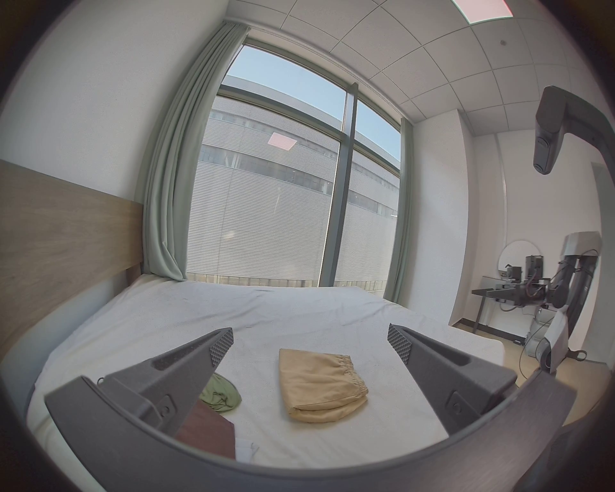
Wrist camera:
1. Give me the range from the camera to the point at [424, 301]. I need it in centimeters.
173.8 cm
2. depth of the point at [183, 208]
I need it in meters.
0.938 m
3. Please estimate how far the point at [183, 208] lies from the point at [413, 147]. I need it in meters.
2.918 m
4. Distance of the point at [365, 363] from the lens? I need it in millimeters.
525 mm
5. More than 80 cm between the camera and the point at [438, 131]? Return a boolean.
true
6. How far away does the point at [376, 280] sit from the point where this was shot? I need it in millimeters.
2055 mm
